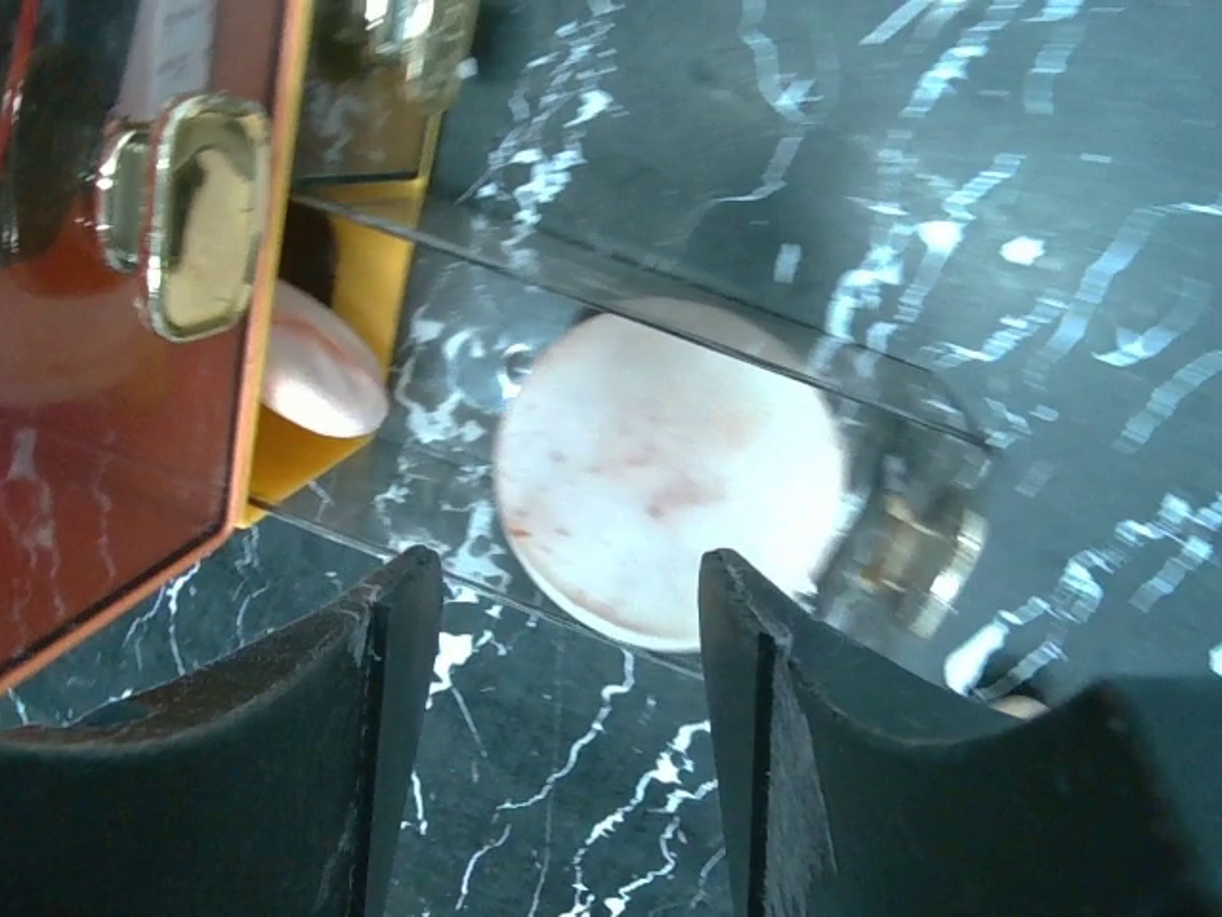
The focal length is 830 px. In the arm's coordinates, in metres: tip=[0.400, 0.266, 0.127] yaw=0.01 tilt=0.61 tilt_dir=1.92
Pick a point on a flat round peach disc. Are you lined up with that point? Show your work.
Flat round peach disc: pixel (667, 469)
Going straight down, the gripper lands at: (629, 467)
Offset right in the image ≈ 0.009 m
Offset up in the image ≈ -0.001 m
Image right, in the arm's axes = (cos(yaw), sin(yaw)) = (cos(0.01), sin(0.01)) = (1.000, 0.010)
Image up, in the arm's axes = (-sin(yaw), cos(yaw)) = (-0.010, 1.000)
Move = offset right × image right + offset up × image up = 0.009 × (1.000, 0.010) + (-0.001) × (-0.010, 1.000) = (0.009, -0.001) m
New position = tip + move = (0.400, 0.266) + (0.009, -0.001) = (0.409, 0.265) m
Distance to move = √(0.009² + (-0.001)²) = 0.009 m
Lined up (within 0.02 m)? 0.009 < 0.02, so yes
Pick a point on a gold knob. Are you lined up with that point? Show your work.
Gold knob: pixel (189, 214)
Going straight down, the gripper lands at: (629, 467)
Offset right in the image ≈ -0.054 m
Offset up in the image ≈ 0.061 m
Image right, in the arm's axes = (cos(yaw), sin(yaw)) = (cos(0.01), sin(0.01)) = (1.000, 0.010)
Image up, in the arm's axes = (-sin(yaw), cos(yaw)) = (-0.010, 1.000)
Move = offset right × image right + offset up × image up = -0.054 × (1.000, 0.010) + 0.061 × (-0.010, 1.000) = (-0.055, 0.060) m
New position = tip + move = (0.400, 0.266) + (-0.055, 0.060) = (0.345, 0.326) m
Distance to move = √((-0.055)² + 0.060²) = 0.081 m
Lined up (within 0.02 m)? 0.081 ≥ 0.02, so no
